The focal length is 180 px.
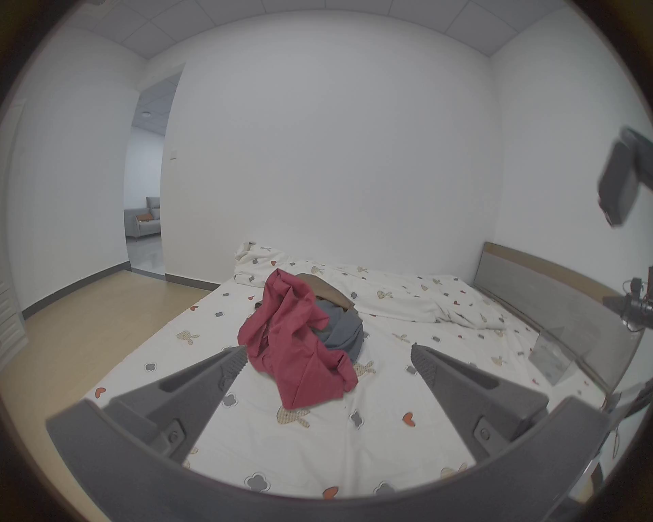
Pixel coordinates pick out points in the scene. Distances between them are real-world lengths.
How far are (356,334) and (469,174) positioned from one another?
5.010ft

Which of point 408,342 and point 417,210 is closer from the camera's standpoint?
point 408,342

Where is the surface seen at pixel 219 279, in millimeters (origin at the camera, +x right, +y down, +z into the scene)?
(-964, 156, 1445)

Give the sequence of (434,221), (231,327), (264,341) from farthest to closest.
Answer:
(434,221) > (231,327) > (264,341)

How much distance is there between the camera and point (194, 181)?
120.6 cm

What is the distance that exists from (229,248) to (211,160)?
0.752 meters

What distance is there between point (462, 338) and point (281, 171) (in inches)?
57.91

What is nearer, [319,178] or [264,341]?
[264,341]

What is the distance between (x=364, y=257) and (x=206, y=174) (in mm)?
1452

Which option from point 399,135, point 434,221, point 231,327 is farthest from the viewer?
point 434,221

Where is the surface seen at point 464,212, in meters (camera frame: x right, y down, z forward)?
(1.139, -0.405, 1.193)

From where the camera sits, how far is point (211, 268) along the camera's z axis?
142.0 centimetres

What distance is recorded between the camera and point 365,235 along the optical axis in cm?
126.0

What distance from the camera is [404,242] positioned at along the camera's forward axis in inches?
49.76

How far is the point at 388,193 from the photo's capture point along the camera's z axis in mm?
1172

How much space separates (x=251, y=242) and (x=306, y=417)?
1.162 metres

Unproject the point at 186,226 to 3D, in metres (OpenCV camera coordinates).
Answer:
(-1.266, -0.321, 1.317)

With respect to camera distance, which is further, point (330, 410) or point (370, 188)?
point (370, 188)

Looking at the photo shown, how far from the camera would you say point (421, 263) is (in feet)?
4.266

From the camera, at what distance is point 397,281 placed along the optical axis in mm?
1139

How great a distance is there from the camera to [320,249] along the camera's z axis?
1.298m

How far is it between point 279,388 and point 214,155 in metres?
1.613

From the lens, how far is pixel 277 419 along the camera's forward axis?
31.4cm
